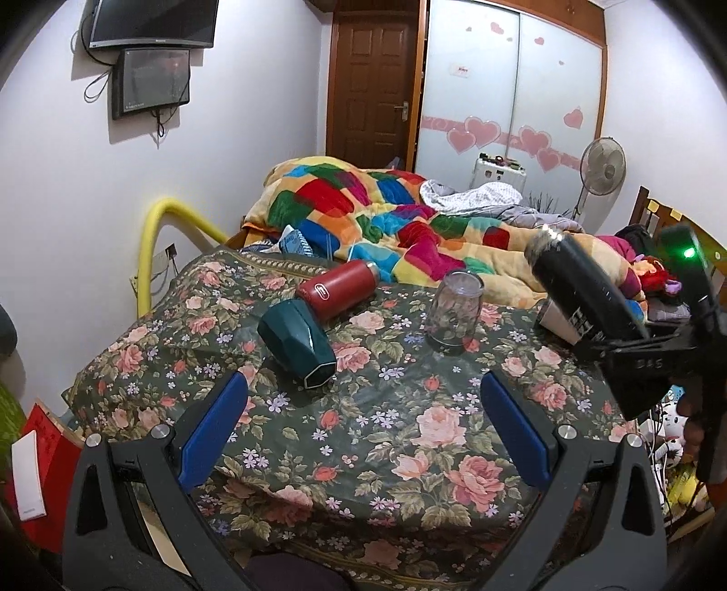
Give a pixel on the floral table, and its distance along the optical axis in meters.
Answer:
[364,437], 0.259 meters

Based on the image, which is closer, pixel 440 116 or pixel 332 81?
pixel 440 116

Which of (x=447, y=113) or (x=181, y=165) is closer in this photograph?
(x=181, y=165)

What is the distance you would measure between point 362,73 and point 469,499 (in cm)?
300.7

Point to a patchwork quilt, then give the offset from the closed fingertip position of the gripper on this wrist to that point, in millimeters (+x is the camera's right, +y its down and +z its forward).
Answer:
(386, 214), offset (76, -299, 784)

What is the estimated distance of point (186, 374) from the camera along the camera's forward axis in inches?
13.48

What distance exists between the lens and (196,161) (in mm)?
1142

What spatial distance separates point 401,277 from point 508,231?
0.418m

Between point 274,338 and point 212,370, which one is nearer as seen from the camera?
point 274,338

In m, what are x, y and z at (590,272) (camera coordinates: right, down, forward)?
(0.205, -0.019, 0.192)

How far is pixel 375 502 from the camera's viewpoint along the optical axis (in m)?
0.204

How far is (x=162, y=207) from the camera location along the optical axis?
968 millimetres

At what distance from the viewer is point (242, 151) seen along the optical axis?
1512mm

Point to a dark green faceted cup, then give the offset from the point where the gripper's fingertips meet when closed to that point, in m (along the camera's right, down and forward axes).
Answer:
(298, 343), offset (-0.068, 0.018, 0.152)

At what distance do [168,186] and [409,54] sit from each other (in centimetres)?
236.7

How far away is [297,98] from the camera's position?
1966 mm

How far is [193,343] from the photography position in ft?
1.213

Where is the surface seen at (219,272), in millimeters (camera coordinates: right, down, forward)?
(-333, -47, 583)

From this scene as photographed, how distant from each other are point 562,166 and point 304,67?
7.730ft

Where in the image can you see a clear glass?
(455, 309)

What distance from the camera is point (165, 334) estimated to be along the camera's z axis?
37.9cm

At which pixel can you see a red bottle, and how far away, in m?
(336, 287), 0.371 m
